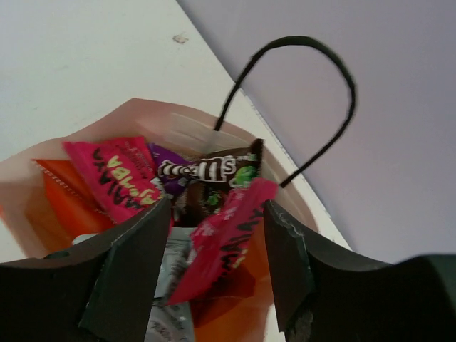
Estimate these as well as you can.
> How far is it from the fingertips to the dark brown wrapper at (210, 172)?
About 8 centimeters
> Relative to the gripper, how far over to the left or right is the purple wrapper at (165, 159)?
Left 5 centimeters
> The orange-red packet at (68, 200) vs. the crinkly pink packet at (228, 243) — which is nearer the gripper?
The crinkly pink packet
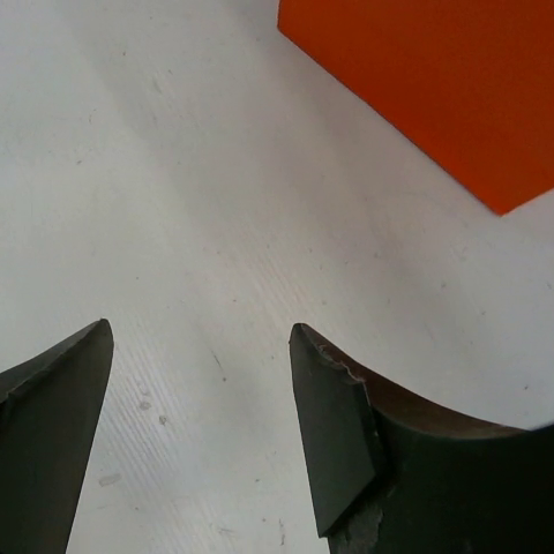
> How far is it from the fingertips to the bag at (450, 81)?
About 22 centimeters
